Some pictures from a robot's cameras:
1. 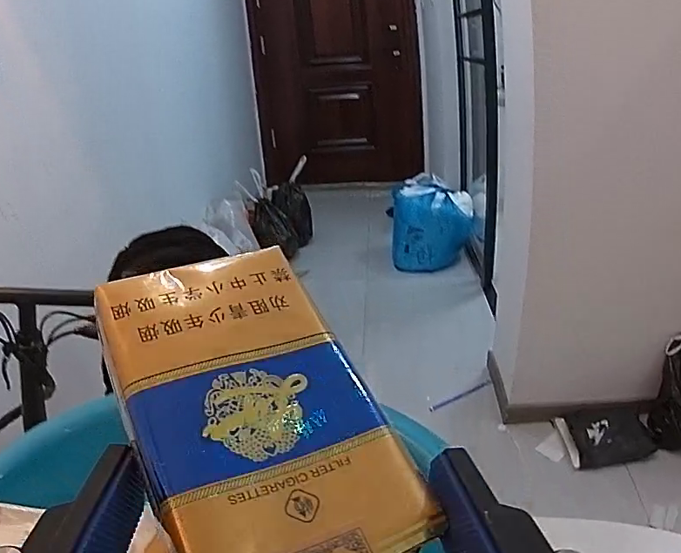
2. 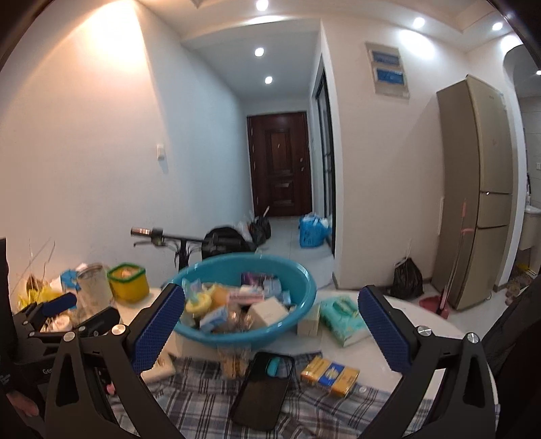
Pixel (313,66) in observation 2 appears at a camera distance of 6 feet.
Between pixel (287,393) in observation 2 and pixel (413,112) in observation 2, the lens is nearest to pixel (287,393) in observation 2.
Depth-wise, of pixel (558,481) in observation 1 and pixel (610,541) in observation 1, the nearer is pixel (610,541) in observation 1.
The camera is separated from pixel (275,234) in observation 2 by 11 feet.
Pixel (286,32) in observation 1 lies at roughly 11 feet from the camera.
